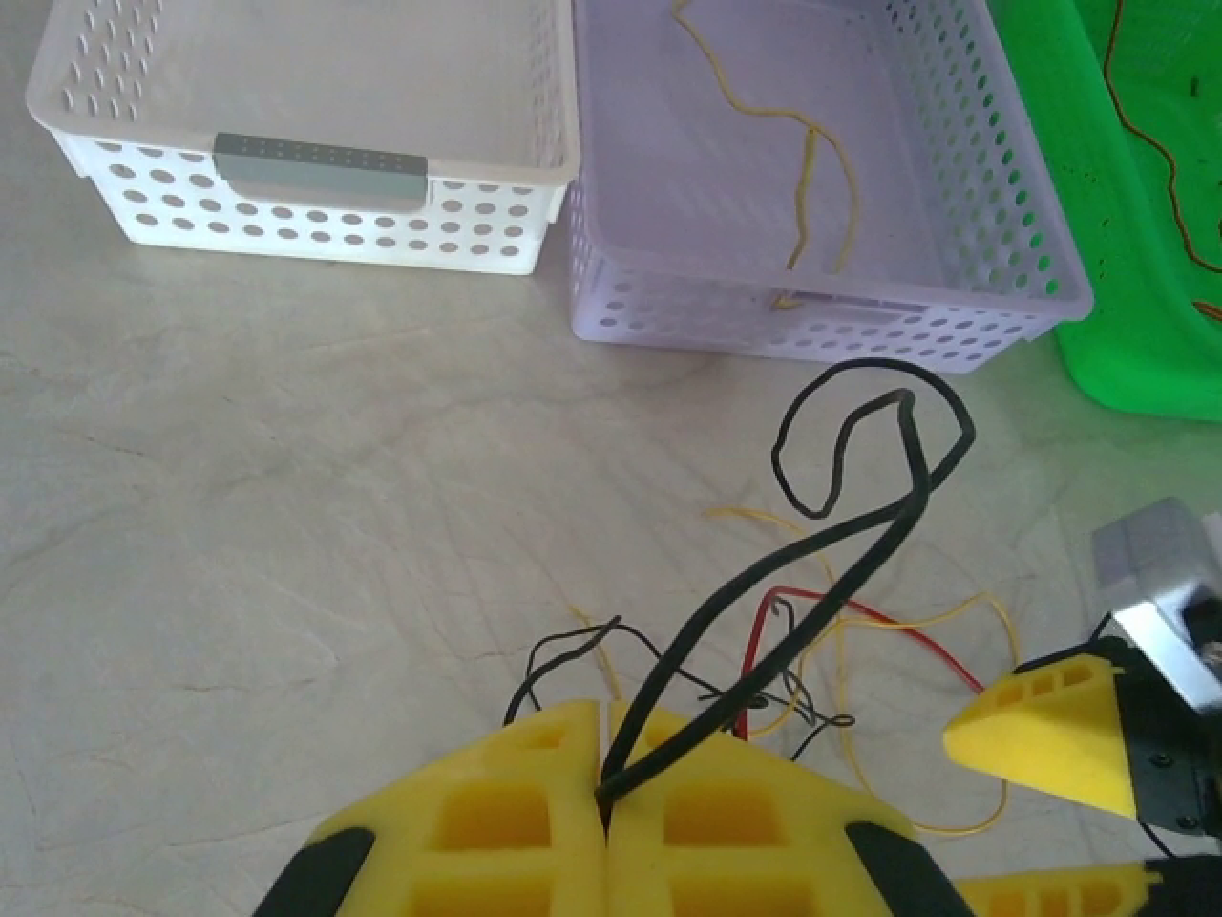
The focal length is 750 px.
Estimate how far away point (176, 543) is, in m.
0.30
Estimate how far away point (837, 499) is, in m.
0.38
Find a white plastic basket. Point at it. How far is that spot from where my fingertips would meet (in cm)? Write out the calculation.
Where the fingertips would meet: at (606, 744), depth ~ 9.3 cm
White plastic basket: at (384, 132), depth ~ 40.4 cm
Ahead = object depth - fingertip depth = 40.4 - 9.3 = 31.1 cm
Right of the fingertips ~ -11.8 cm
Down from the fingertips ~ -21.3 cm
Distance = sqrt(ahead**2 + right**2 + down**2) = sqrt(31.1**2 + (-11.8)**2 + (-21.3)**2) = 39.5 cm
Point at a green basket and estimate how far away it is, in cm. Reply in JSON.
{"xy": [1142, 354], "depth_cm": 39.0}
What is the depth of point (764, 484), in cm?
37.4
